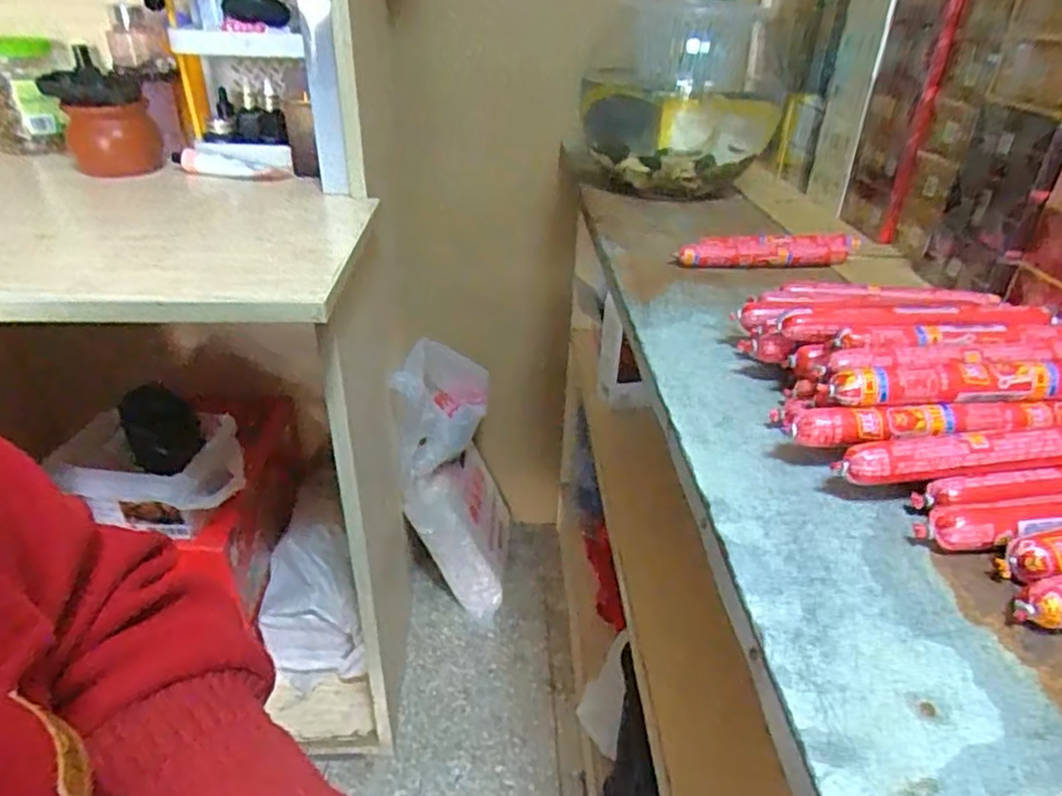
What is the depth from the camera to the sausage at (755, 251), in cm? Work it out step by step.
Edge pixels: (676, 253), (854, 250)
Actual size across the view ≈ 16.3 cm
Size in pixels = √((854 - 676)² + (253 - 250)²) = 178 px
Focal length ≈ 670 px
Depth = focal length · actual size / size in pixels = 670 · 16.3 / 178 = 61.4 cm
